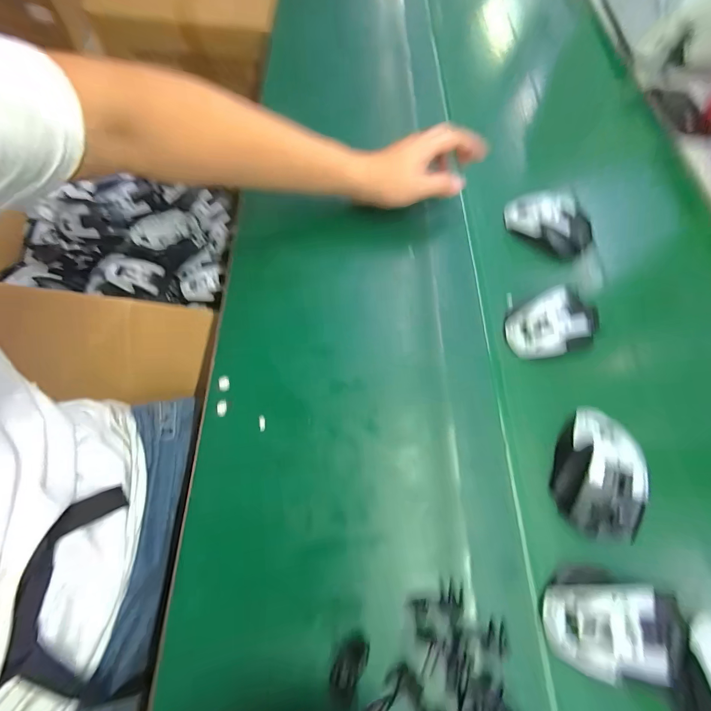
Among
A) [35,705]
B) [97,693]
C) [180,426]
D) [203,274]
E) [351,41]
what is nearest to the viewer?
[35,705]

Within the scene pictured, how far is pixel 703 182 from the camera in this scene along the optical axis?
21.08 inches

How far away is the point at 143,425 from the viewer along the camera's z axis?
42.1 cm

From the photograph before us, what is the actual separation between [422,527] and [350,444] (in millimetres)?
97

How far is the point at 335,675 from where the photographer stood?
0.858 ft

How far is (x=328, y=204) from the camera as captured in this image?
0.454 m

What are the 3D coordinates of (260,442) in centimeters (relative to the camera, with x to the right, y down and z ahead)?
(-9.3, 8.5, 33.6)

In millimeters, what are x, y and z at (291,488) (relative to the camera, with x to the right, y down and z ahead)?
(-59, 123, 319)

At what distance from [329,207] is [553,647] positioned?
0.505 meters

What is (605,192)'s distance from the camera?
85.7 cm

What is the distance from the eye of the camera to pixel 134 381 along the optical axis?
0.495 metres

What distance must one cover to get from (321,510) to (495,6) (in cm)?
188.8

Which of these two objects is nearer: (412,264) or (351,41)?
(412,264)

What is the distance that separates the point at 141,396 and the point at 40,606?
0.276 metres

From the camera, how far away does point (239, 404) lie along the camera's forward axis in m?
0.354

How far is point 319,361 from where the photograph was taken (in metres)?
0.377

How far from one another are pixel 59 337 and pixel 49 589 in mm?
321

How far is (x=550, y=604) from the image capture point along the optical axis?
0.288 meters

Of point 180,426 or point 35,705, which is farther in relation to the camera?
point 180,426

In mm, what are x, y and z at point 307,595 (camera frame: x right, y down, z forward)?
(-40, 199, 286)

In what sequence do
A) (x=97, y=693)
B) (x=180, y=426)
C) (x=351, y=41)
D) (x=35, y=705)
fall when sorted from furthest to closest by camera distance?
(x=351, y=41), (x=180, y=426), (x=97, y=693), (x=35, y=705)

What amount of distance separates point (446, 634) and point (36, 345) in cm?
56.8

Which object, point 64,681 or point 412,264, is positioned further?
point 412,264
